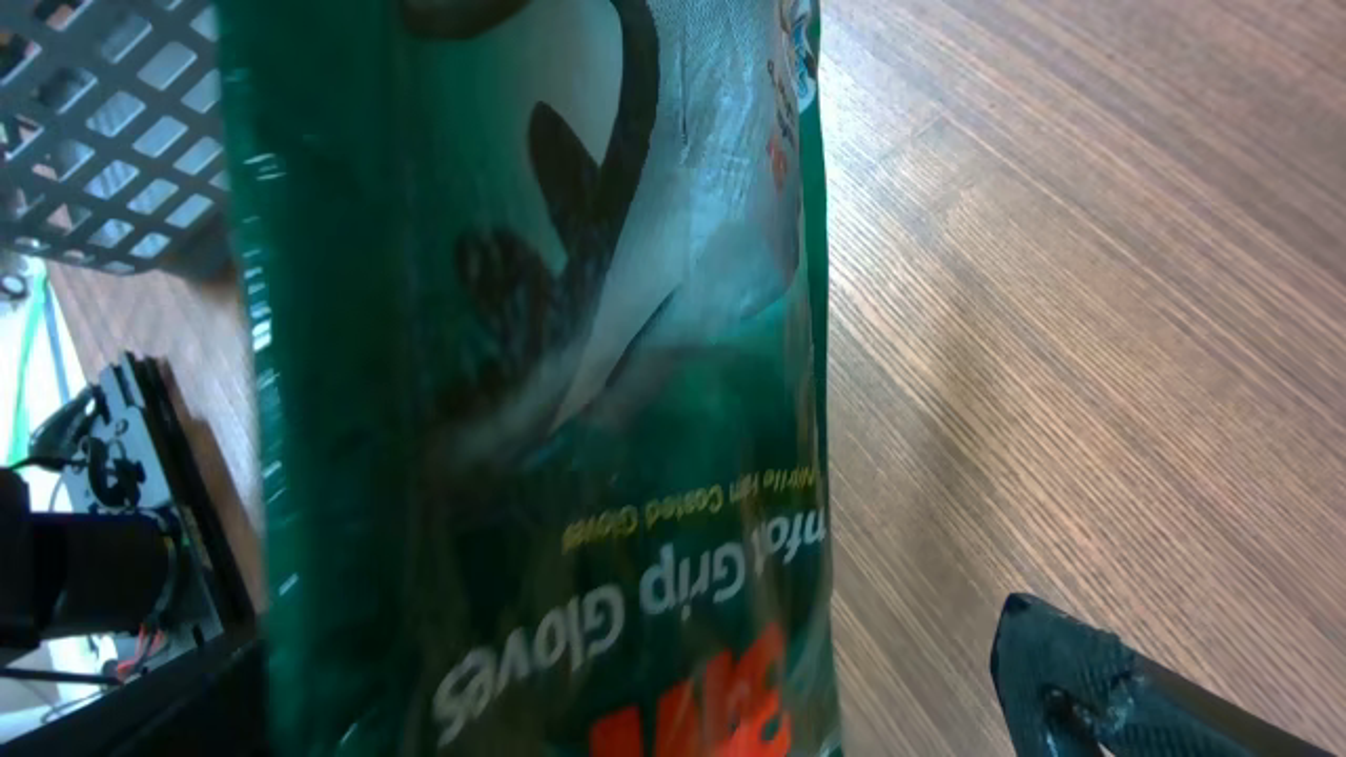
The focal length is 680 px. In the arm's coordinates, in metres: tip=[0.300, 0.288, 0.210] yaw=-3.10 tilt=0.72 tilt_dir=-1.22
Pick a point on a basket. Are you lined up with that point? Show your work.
Basket: at (114, 186)
Where the gripper would land, going straight down: (797, 575)
Offset right in the picture ≈ -0.343 m
Offset up in the picture ≈ 0.197 m
Picture right, in the arm's axes = (cos(yaw), sin(yaw)) = (cos(-3.10), sin(-3.10)) = (-0.999, -0.042)
Picture up, in the arm's axes = (-sin(yaw), cos(yaw)) = (0.042, -0.999)
Move = offset right * picture right + offset up * picture up = -0.343 * (-0.999, -0.042) + 0.197 * (0.042, -0.999) = (0.351, -0.182) m
Goal = tip + move = (0.300, 0.288) + (0.351, -0.182) = (0.651, 0.106) m
Distance to move = sqrt(0.351^2 + (-0.182)^2) = 0.395 m
Lined up (within 0.02 m)? 0.395 >= 0.02, so no
